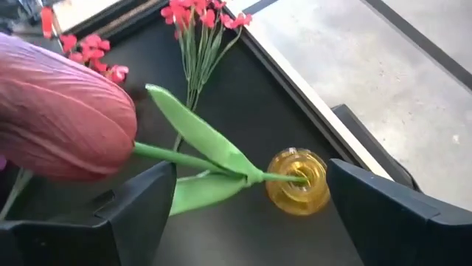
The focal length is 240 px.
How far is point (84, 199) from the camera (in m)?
0.371
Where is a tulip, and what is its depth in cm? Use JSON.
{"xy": [68, 114], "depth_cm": 6.7}
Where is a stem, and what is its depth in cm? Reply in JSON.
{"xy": [17, 191], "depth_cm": 38.7}
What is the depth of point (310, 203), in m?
0.259
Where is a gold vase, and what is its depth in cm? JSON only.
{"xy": [300, 198], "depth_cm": 25.6}
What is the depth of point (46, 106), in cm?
6.5
